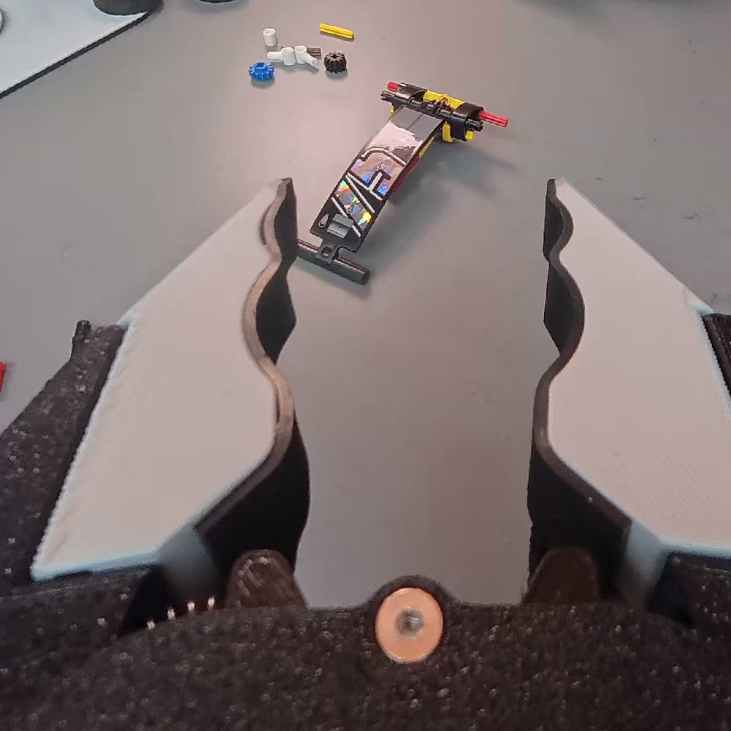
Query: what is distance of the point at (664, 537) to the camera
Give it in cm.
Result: 6.4 centimetres.
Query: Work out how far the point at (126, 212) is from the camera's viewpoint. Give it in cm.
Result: 28.0 centimetres.
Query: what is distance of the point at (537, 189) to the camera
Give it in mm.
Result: I'd say 273 millimetres.
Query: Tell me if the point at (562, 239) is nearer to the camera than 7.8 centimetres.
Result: No.
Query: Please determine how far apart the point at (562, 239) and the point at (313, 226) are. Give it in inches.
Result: My estimate is 6.2 inches.
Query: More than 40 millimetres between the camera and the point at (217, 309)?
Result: Yes.
